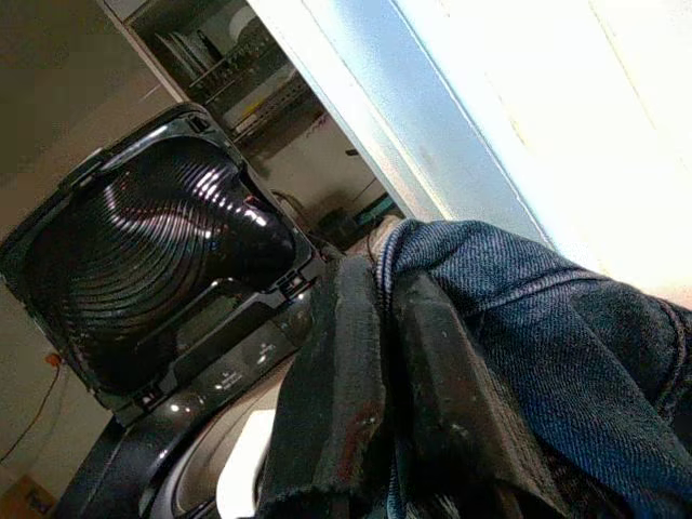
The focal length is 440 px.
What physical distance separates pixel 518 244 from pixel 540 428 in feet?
0.136

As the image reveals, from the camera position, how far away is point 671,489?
6.9 centimetres

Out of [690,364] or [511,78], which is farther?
[511,78]

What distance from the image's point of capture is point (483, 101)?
20.0 cm

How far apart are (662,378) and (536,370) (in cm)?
3.4

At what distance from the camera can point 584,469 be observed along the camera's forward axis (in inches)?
2.92

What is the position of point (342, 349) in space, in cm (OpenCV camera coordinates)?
(-0.1, 1.4, 6.5)

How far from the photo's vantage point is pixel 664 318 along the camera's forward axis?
10.2cm

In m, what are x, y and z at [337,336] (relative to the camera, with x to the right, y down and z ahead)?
(-0.001, 0.013, 0.068)

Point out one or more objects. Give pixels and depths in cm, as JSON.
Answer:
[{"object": "denim", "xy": [540, 346], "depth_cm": 9.0}]

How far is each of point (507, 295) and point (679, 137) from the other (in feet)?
0.592

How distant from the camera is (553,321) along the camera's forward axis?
9.2 cm

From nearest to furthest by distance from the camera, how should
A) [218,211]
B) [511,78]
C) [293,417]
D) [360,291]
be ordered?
1. [293,417]
2. [360,291]
3. [511,78]
4. [218,211]

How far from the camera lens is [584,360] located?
86 mm

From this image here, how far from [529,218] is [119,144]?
28.95 inches

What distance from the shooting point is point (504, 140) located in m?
0.204

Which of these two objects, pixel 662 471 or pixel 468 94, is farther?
pixel 468 94

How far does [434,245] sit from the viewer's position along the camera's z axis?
103mm
